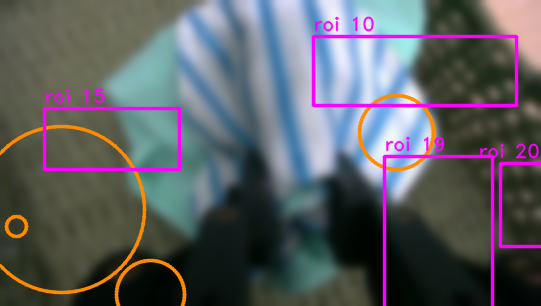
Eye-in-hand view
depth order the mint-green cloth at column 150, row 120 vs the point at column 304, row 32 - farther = The mint-green cloth at column 150, row 120.
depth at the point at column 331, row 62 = 9 centimetres.
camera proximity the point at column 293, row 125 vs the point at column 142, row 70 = The point at column 293, row 125.
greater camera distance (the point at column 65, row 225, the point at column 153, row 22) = The point at column 153, row 22.
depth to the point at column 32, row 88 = 18 centimetres.
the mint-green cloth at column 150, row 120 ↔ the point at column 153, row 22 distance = 12 centimetres.
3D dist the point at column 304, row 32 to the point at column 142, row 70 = 6 centimetres.
